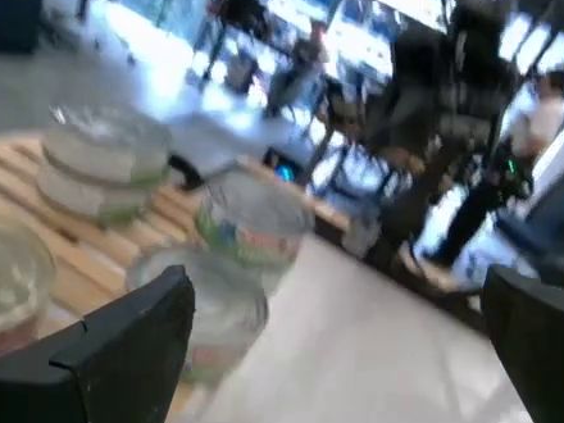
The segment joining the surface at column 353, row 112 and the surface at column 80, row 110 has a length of 27.5 cm.
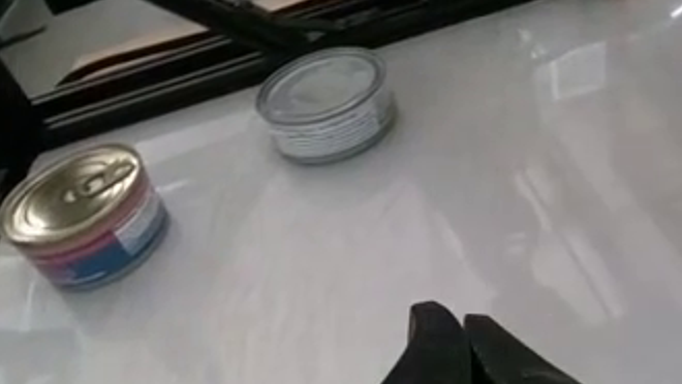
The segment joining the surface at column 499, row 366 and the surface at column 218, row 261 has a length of 30.4 cm.
